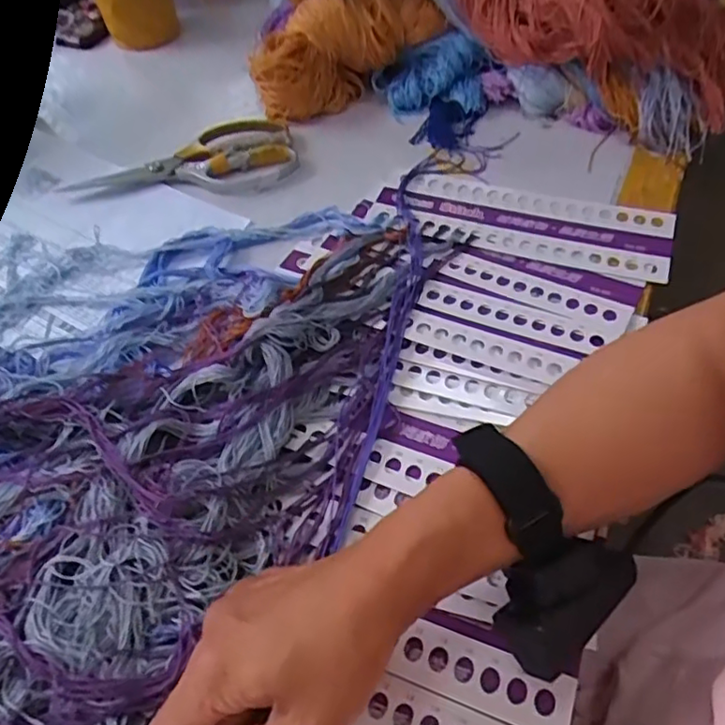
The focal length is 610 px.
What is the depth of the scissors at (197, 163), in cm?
58.4
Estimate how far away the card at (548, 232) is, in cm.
51.5
